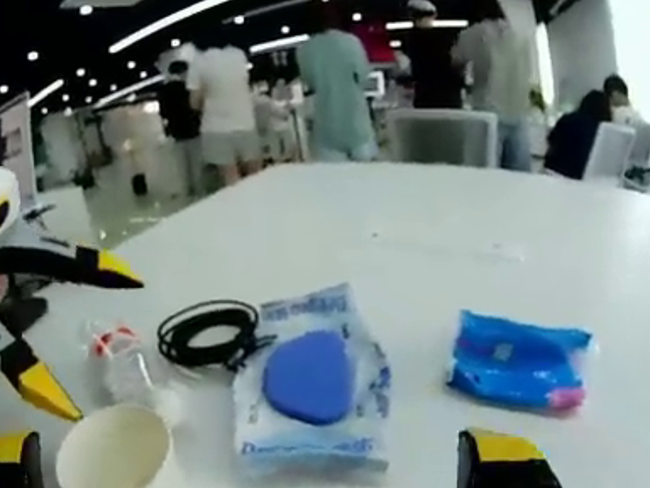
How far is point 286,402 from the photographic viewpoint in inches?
10.13

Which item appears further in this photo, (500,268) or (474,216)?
(474,216)

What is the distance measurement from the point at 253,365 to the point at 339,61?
77.76 inches

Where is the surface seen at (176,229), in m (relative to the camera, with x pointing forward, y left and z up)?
(0.709, 0.308, 0.034)

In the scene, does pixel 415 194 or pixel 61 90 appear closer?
pixel 415 194

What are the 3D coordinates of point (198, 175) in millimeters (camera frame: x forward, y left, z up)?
(3601, 1308, 752)

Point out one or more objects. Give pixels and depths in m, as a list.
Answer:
- round white table (510,221): 0.603 m
- cup (124,471): 0.152 m
- bottle (124,361): 0.247 m

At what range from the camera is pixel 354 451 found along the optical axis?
207 millimetres

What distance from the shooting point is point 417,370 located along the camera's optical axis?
0.295 m

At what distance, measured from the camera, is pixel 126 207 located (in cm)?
402.4

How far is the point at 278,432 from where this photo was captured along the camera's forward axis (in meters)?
0.231

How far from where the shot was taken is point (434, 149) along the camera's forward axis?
51.66 inches

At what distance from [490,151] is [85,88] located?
221.53 inches

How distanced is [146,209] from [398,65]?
3131 mm

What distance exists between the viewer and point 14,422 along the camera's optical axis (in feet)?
0.720

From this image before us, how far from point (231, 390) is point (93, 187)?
515.9 cm

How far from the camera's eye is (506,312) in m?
0.359

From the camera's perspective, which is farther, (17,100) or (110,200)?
(110,200)
